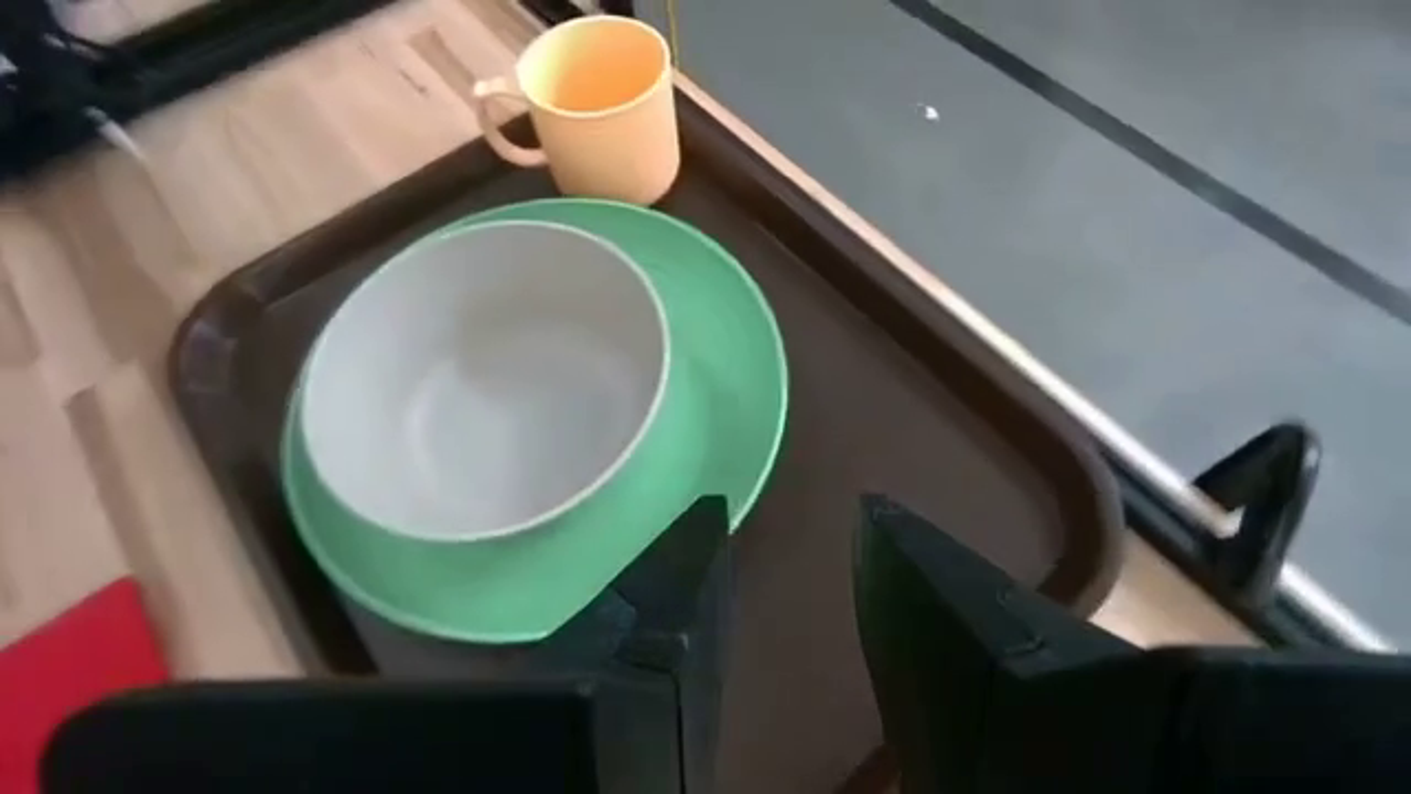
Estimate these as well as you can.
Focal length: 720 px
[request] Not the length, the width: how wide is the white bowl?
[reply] 16.7 cm
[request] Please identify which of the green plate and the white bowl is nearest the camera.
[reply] the green plate
